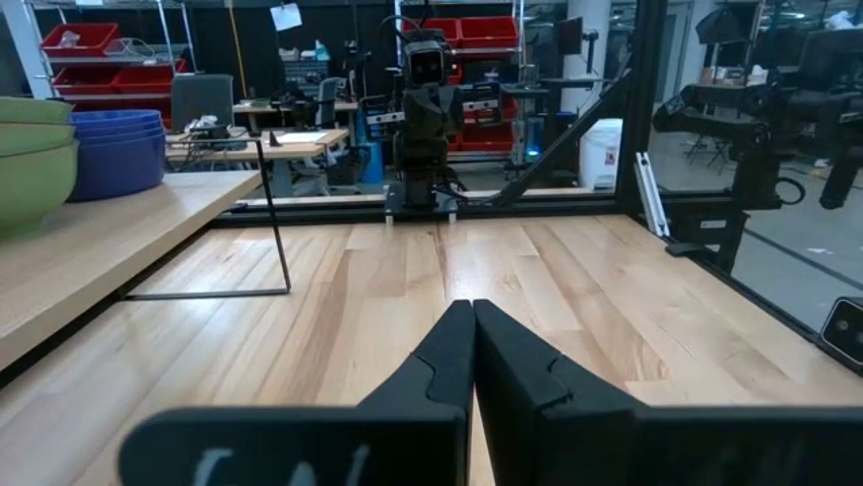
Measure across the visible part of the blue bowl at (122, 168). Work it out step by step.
Actual size ~ 4.4 cm
Opposite edges: (112, 144), (120, 194)
Size in the image = sqrt((120 - 112)**2 + (194 - 144)**2) = 51 px
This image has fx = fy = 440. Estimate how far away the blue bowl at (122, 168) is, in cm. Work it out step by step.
Distance = focal length * actual size / size in the image = 440 * 4.4 / 51 = 38.0 cm
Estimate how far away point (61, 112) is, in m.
0.290
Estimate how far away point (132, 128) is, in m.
0.373
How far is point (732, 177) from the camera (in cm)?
84.1
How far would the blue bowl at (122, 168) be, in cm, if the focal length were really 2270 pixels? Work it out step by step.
Distance = focal length * actual size / size in the image = 2270 * 4.4 / 51 = 195.8 cm
